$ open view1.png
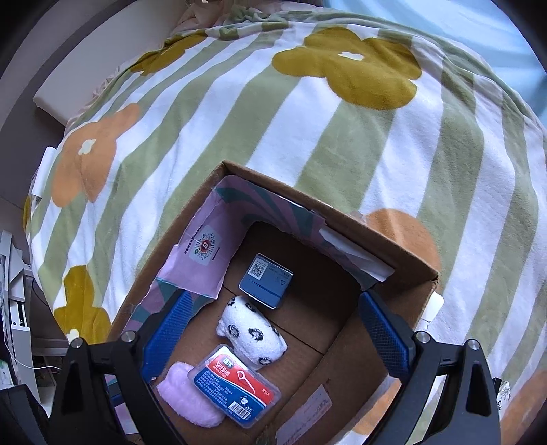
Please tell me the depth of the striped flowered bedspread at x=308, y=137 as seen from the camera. 8.8 inches
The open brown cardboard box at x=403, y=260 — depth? 4.2 inches
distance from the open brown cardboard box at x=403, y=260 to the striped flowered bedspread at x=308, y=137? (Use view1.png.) 7.0 inches
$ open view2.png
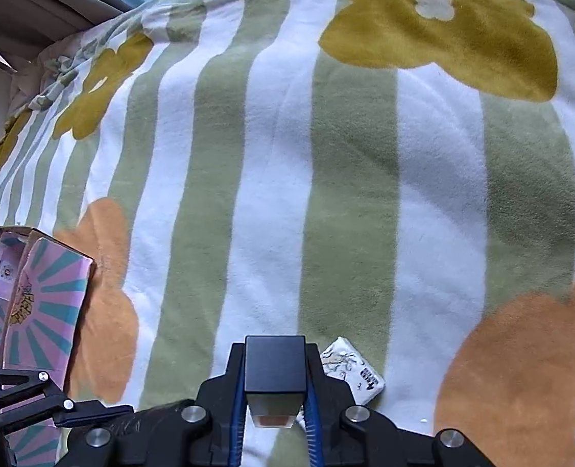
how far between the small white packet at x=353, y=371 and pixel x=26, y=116 42.3 inches
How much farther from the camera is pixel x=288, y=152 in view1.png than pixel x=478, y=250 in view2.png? 1.4 inches
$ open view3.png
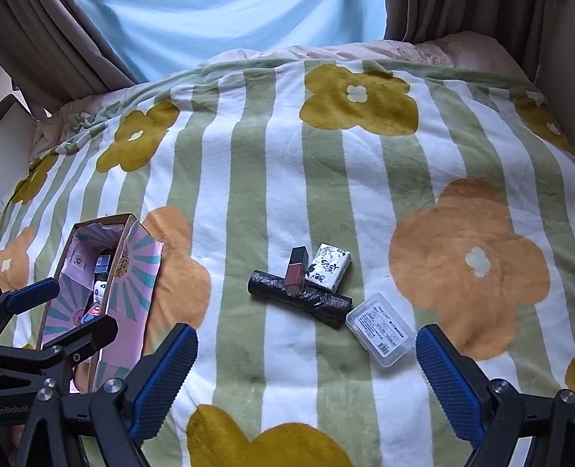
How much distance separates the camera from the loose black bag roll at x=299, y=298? 14.3 inches
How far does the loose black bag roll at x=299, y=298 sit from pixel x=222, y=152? 12.9 inches
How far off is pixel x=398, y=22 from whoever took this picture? 24.1 inches
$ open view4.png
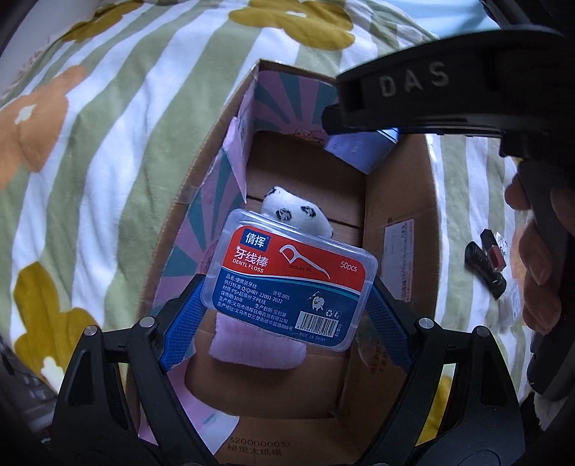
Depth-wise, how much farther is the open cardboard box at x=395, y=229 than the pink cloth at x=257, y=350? 1.1 inches
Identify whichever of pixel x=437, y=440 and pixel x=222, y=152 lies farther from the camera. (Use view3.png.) pixel x=222, y=152
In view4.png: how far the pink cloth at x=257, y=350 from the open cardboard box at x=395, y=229 5.8 inches
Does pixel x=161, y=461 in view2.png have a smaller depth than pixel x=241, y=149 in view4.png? yes
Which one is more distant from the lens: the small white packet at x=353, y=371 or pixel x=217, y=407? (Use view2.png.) the small white packet at x=353, y=371
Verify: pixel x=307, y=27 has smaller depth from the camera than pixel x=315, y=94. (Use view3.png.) no
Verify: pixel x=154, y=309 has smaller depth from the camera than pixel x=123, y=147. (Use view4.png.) yes
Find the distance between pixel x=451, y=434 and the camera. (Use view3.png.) 8.5 inches
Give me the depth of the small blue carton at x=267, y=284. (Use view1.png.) 6.7 inches
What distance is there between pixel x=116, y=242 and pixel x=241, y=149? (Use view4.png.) 6.4 inches
